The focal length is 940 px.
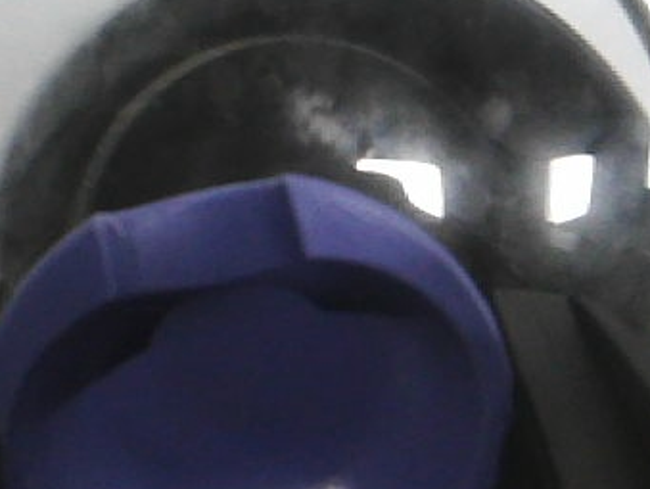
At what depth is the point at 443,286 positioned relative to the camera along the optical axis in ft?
0.314

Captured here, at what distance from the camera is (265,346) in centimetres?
9.8

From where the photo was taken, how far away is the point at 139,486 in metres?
0.100

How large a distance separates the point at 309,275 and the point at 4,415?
33 mm

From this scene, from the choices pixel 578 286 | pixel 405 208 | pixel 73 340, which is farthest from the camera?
pixel 405 208

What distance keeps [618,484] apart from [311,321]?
32 millimetres

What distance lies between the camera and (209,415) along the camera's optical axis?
10.0cm

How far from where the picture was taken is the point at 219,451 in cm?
10.1

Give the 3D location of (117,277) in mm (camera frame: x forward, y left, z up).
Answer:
(89, 19, -3)

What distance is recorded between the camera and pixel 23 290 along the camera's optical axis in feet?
0.304

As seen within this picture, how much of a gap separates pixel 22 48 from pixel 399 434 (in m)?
0.229

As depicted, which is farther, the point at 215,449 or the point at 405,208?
the point at 405,208

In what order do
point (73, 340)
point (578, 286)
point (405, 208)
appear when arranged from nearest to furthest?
point (73, 340) → point (578, 286) → point (405, 208)

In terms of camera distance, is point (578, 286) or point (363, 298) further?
point (578, 286)

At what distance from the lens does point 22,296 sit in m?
0.093

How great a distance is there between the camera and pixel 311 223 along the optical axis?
0.090 metres

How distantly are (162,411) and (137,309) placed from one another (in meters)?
0.013

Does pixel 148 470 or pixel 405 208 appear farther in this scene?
pixel 405 208

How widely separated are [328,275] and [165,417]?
0.076ft

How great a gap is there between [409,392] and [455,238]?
150mm

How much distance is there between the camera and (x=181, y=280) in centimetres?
9.0

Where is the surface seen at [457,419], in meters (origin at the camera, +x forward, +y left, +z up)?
(0.101, -0.013, -0.017)

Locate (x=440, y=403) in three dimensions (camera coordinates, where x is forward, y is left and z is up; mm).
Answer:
(101, -12, -16)
